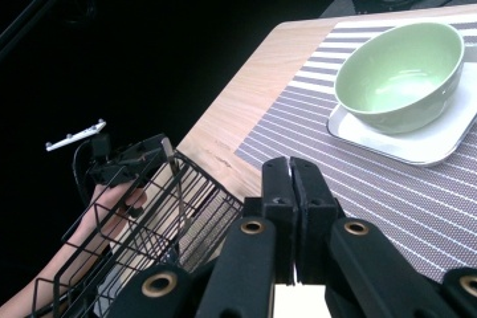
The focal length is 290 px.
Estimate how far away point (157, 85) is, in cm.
116.5
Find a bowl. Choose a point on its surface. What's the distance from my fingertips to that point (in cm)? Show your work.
Where the fingertips would meet: at (280, 175), depth ≈ 11.2 cm
Bowl: at (399, 73), depth ≈ 33.2 cm
Ahead = object depth − fingertip depth = 33.2 − 11.2 = 22.0 cm
Right of the fingertips ≈ 15.5 cm
Down from the fingertips ≈ -10.5 cm
Distance = √(ahead² + right² + down²) = √(22.0² + 15.5² + (-10.5)²) = 28.9 cm
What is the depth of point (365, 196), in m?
0.30
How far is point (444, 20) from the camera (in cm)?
37.2
